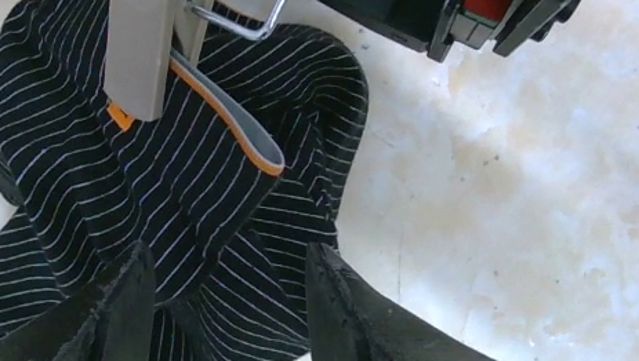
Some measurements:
Estimate depth: the surface at (198, 121). [mm]
Answer:
~157 millimetres
Does the surface at (138, 36) sit beyond the 60 millimetres mark from the camera?
Answer:
yes
Depth to the surface at (456, 132), please. [mm]
Answer:
~276 millimetres
What's the spatial distance between the surface at (456, 132) and the surface at (563, 313), in mm?
Answer:
~90 millimetres
